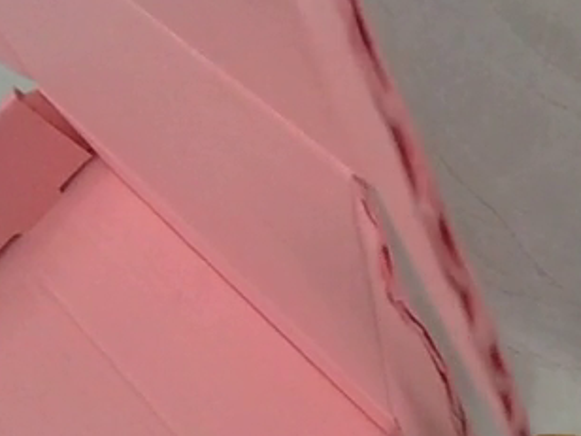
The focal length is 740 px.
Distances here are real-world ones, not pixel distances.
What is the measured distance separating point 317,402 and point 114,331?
2.78 inches

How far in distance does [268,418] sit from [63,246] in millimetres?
93

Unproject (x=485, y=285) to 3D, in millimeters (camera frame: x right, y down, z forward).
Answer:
(54, 19, 202)

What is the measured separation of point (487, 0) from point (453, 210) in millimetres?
69

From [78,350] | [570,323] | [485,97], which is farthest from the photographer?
[78,350]

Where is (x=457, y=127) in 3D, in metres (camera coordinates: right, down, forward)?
(0.050, -0.027, 0.218)

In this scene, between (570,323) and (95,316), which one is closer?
(570,323)

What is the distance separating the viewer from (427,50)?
0.229 metres

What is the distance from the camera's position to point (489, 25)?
0.737 feet

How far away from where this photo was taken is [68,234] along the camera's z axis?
0.254 metres

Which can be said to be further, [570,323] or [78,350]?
[78,350]

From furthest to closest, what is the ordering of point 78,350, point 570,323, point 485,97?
point 78,350
point 485,97
point 570,323

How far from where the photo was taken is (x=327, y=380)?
21.0 cm

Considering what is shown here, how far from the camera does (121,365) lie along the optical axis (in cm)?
23.3

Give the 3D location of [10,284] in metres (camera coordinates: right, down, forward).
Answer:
(-0.093, 0.022, 0.256)

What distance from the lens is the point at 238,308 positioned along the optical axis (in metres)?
0.225

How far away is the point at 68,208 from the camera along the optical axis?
0.257 meters

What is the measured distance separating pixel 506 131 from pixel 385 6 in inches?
2.37

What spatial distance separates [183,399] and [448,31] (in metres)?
0.138

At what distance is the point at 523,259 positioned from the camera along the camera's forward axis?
20.1 centimetres

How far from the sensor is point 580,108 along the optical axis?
20.7cm

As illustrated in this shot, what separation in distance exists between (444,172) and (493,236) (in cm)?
2.5
